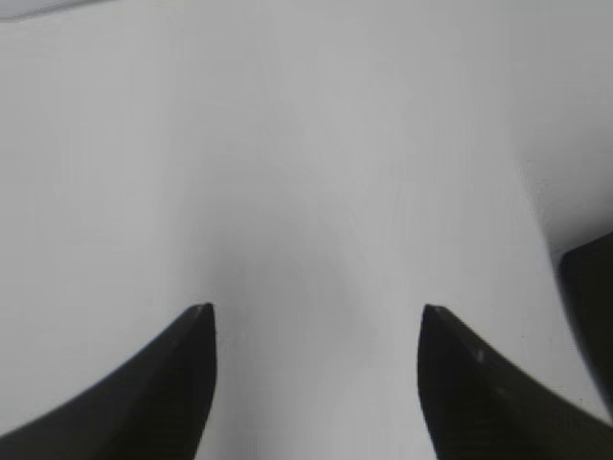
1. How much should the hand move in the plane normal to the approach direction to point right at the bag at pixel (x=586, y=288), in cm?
right 16.8 cm, down 7.2 cm
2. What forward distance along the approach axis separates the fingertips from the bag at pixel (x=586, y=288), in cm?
roughly 15.9 cm
